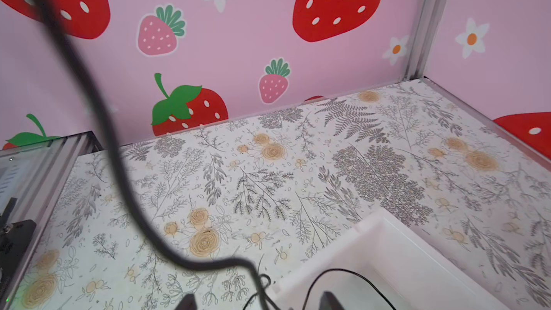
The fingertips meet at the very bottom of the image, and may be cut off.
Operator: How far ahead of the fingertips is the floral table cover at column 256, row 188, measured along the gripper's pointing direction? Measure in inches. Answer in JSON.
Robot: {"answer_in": 10.6}
